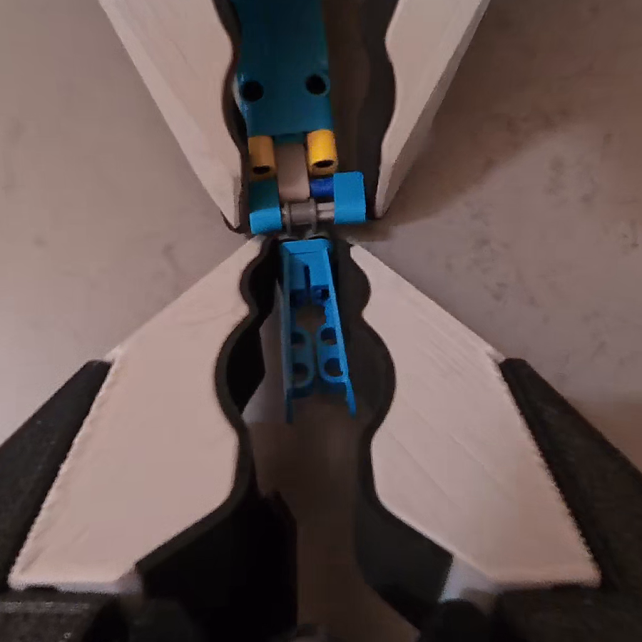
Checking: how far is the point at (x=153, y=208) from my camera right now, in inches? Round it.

6 inches

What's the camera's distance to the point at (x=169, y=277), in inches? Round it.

6 inches

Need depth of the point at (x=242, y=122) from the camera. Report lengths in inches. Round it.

5 inches

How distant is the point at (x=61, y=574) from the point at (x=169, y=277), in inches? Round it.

4 inches

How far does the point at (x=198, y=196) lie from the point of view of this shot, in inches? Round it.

6 inches

